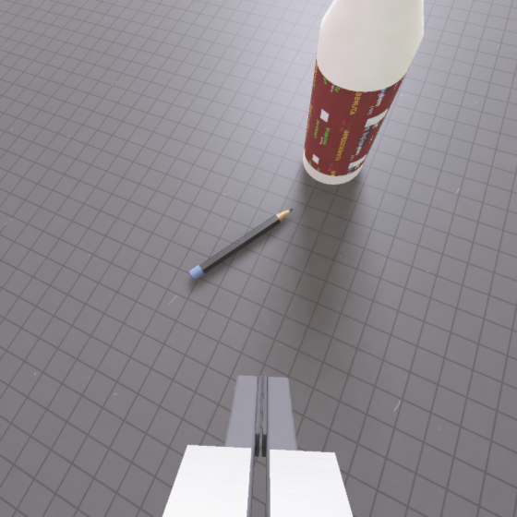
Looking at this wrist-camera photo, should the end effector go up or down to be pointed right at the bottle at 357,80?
up

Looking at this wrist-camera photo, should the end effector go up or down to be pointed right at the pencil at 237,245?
up

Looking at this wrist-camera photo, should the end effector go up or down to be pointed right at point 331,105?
up

